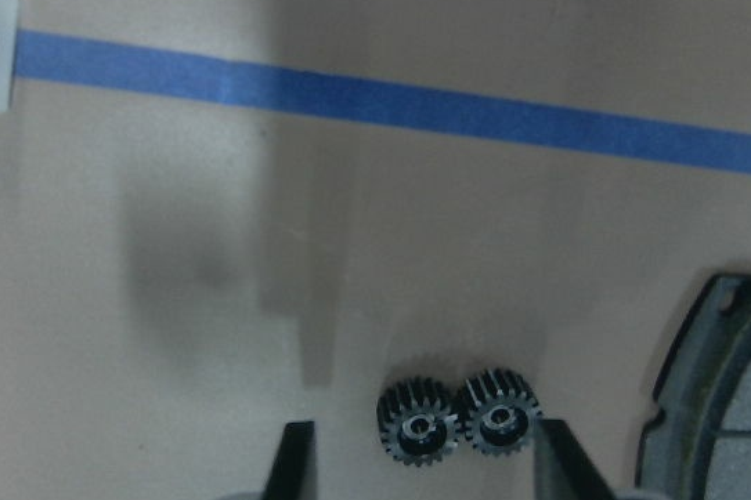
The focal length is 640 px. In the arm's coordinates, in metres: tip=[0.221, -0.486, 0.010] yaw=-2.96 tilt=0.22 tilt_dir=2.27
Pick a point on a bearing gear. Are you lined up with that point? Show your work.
Bearing gear: at (415, 409)
Spot straight below the gripper: (416, 427)
Error right in the picture ~ -0.001 m
Error up in the picture ~ 0.006 m
Picture right, in the arm's axes = (cos(yaw), sin(yaw)) = (cos(-2.96), sin(-2.96)) = (-0.984, -0.181)
Picture up, in the arm's axes = (-sin(yaw), cos(yaw)) = (0.181, -0.984)
Move = error right * picture right + error up * picture up = -0.001 * (-0.984, -0.181) + 0.006 * (0.181, -0.984) = (0.002, -0.006) m
Target = tip + move = (0.221, -0.486) + (0.002, -0.006) = (0.223, -0.492) m
Length of the move = sqrt(0.002**2 + (-0.006)**2) = 0.006 m
Lined up (within 0.02 m)? 0.006 < 0.02, so yes
